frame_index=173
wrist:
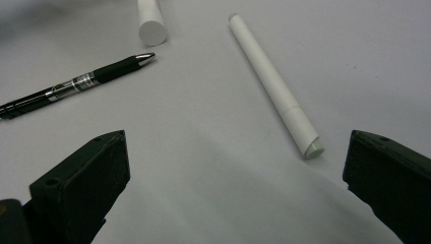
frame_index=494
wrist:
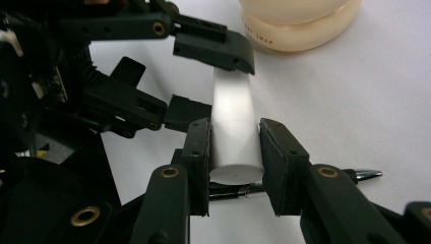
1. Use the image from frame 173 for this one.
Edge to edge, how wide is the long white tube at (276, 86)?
Approx. 1.2 centimetres
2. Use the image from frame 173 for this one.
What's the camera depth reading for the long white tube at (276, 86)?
Approx. 14.4 centimetres
